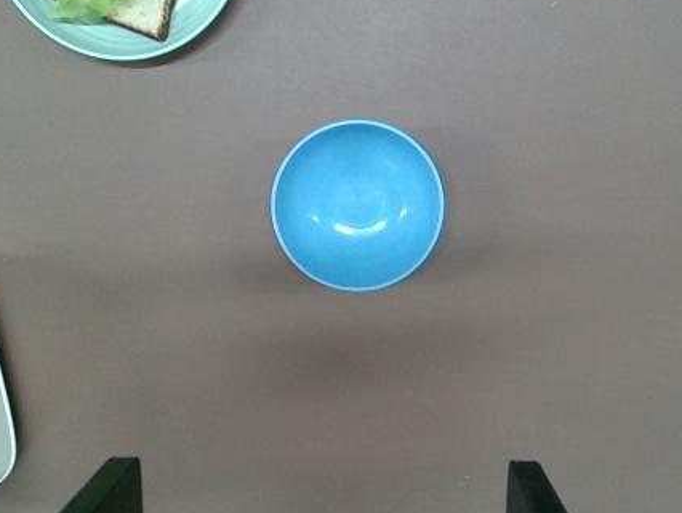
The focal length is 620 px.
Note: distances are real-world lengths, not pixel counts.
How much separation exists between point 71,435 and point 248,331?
19.8 cm

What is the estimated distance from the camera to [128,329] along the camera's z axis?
1.861ft

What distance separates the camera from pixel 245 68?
0.52 m

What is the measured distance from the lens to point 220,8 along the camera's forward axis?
0.49 m

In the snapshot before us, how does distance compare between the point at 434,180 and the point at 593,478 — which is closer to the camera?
the point at 434,180

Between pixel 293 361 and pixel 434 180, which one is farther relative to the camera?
pixel 293 361

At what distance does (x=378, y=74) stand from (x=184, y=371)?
31.5 centimetres

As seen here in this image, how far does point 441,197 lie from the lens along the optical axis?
1.585ft

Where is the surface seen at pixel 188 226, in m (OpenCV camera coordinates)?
(-0.133, -0.026, 0.546)

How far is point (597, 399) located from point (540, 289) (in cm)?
12.1

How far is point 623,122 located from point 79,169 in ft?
1.53

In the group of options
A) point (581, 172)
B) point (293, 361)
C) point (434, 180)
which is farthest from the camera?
point (293, 361)

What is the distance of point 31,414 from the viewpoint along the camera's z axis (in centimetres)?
58.8

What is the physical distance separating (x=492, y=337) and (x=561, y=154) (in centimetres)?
17.2

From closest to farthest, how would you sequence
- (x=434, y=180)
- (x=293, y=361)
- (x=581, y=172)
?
(x=434, y=180), (x=581, y=172), (x=293, y=361)

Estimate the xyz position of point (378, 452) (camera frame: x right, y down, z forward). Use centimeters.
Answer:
(3.5, 18.3, 58.3)

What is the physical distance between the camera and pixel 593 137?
0.52 meters

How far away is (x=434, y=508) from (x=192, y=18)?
489mm

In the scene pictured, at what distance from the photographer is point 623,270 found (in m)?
0.54

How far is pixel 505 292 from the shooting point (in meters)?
0.55

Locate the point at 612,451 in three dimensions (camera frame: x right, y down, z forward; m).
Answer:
(0.255, 0.183, 0.575)

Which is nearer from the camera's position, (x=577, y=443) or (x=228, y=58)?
(x=228, y=58)

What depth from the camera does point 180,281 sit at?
1.826 ft
